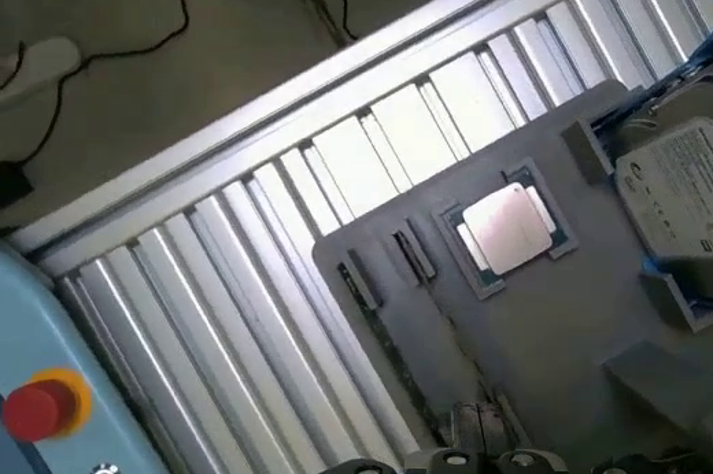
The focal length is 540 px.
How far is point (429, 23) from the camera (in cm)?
31.8
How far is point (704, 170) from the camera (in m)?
0.21
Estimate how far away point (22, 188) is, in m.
1.22
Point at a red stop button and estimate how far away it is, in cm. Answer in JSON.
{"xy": [40, 408], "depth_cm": 26.8}
